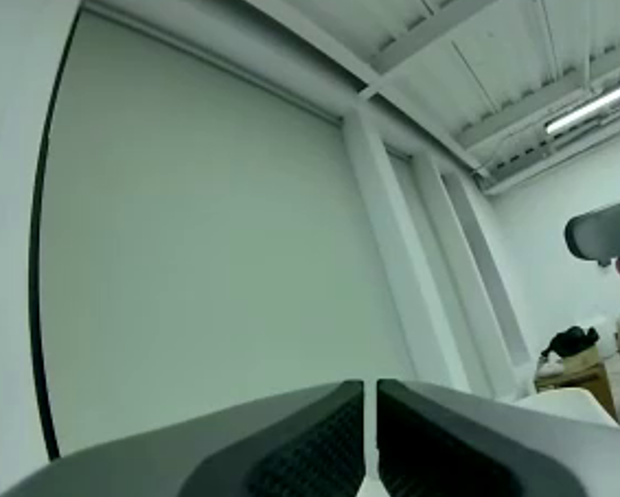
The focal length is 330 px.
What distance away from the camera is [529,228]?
3.823 metres

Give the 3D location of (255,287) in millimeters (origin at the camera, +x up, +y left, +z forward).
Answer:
(-135, 188, 1139)

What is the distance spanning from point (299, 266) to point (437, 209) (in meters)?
1.723

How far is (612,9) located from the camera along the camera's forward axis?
1.836 m

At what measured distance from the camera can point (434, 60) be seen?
221.4 cm

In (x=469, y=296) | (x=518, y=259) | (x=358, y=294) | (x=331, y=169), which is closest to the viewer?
(x=358, y=294)

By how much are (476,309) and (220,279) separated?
2144mm

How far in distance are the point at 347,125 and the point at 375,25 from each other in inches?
27.48

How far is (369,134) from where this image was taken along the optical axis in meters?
2.018

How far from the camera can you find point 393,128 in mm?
2551

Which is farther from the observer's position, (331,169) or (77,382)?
(331,169)

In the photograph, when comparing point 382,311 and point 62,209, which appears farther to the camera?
point 382,311

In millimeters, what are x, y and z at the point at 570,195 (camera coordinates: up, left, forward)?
(664, -3385, 3470)

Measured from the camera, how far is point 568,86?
2.578m

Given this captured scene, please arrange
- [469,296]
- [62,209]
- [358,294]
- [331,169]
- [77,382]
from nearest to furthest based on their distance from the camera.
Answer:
1. [77,382]
2. [62,209]
3. [358,294]
4. [331,169]
5. [469,296]

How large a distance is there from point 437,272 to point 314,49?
180.0 cm

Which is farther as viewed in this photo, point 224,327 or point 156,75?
point 156,75

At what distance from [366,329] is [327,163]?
95.5cm

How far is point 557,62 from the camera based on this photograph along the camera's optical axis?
97.53 inches

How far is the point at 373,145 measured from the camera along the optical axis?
6.557 feet

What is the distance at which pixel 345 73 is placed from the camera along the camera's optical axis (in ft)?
6.975

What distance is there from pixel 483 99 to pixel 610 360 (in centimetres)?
278.5

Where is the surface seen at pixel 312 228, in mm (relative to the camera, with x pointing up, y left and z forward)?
(90, -8, 1510)
